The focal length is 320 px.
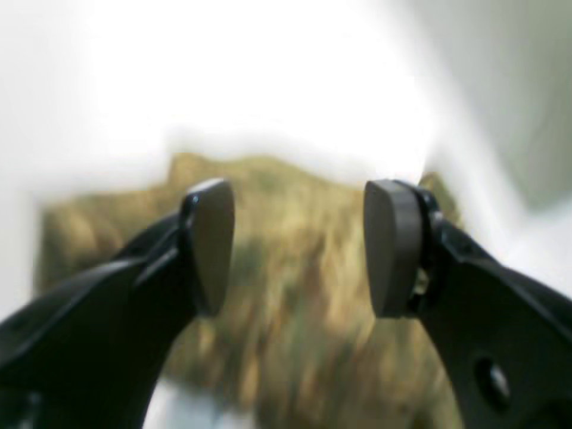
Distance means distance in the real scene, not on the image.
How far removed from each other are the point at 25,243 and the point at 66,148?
0.073m

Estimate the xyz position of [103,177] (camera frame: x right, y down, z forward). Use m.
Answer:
(-0.126, -0.025, 0.233)

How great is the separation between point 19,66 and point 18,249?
0.477ft

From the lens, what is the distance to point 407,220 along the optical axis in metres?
0.083

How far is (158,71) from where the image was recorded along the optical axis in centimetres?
29.8

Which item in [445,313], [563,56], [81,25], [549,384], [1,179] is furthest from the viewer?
[563,56]

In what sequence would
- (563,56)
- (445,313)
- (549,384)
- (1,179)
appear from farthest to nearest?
(563,56) > (1,179) > (445,313) > (549,384)

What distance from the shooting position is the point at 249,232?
0.256 m

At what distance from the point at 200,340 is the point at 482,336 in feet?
0.577

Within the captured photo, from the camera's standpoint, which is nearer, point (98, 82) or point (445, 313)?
point (445, 313)

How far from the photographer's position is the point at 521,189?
0.455 m

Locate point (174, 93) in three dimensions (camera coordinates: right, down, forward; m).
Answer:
(-0.098, -0.107, 0.294)

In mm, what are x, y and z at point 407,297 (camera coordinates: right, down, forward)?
(34, 23, 88)

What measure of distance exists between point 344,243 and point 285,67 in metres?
0.223

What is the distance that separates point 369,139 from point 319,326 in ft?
0.765

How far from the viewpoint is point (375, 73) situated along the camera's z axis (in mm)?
455

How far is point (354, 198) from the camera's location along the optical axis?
32.2 centimetres

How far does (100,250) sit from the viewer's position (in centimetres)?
20.9

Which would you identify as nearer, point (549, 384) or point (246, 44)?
point (549, 384)

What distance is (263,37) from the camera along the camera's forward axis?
1.271 ft

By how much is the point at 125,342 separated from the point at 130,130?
0.745ft

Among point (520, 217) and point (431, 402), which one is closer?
point (431, 402)

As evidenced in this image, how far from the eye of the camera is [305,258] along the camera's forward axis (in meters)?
0.264
